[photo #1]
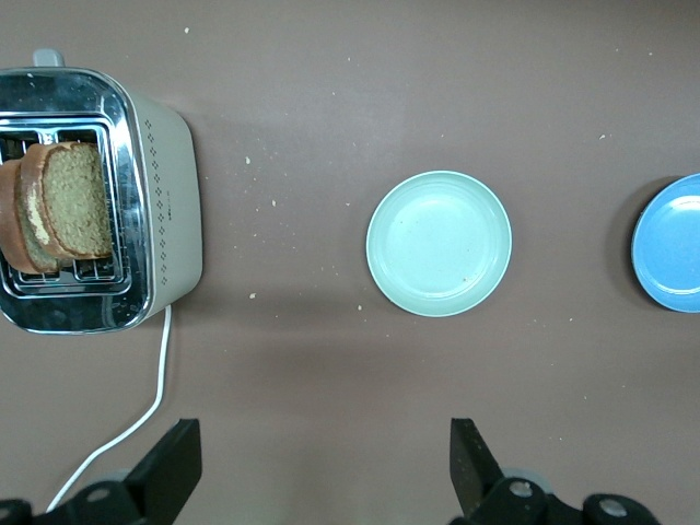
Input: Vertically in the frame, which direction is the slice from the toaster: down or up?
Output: down
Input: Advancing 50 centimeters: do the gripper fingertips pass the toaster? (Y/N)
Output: Y
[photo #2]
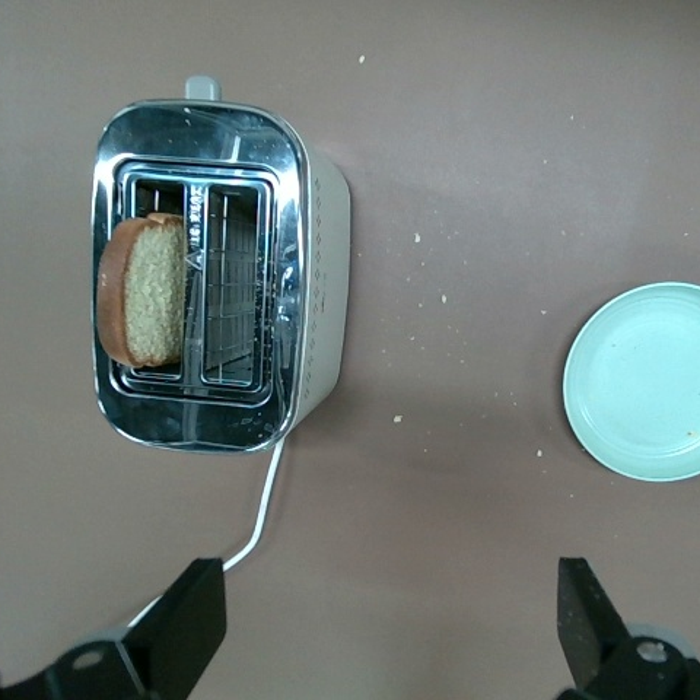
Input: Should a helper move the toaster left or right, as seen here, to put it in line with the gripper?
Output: right
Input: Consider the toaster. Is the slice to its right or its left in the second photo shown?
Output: left
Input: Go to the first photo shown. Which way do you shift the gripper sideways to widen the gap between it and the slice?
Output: right
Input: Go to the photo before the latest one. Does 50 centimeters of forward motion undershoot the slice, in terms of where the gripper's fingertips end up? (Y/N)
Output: N
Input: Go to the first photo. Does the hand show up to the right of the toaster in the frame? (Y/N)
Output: Y
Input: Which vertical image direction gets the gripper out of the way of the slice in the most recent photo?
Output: down
